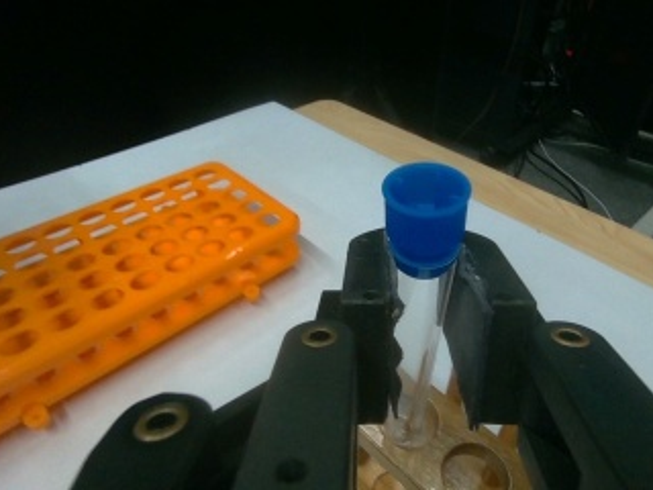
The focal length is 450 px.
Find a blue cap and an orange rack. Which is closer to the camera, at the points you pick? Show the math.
Blue cap: pixel (425, 188), depth: about 7.2 cm
Orange rack: pixel (76, 290), depth: about 25.9 cm
Compare the depths: 7.2 < 25.9
Answer: blue cap
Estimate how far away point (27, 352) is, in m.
0.225
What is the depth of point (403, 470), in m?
0.151
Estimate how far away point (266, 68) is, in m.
1.348
